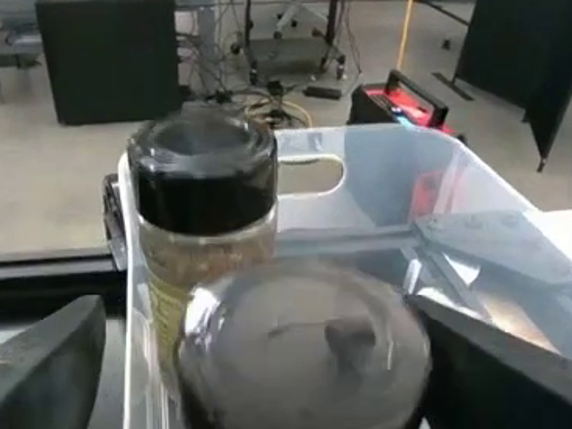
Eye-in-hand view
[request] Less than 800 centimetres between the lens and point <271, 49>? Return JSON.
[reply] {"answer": true}
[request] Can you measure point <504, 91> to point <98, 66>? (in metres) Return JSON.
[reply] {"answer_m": 1.928}
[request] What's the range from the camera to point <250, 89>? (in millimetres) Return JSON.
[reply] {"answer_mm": 2880}
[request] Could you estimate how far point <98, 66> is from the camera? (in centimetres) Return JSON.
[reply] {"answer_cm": 224.6}
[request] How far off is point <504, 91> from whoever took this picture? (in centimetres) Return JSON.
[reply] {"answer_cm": 261.6}
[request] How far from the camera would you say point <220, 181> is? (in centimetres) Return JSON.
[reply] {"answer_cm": 13.6}
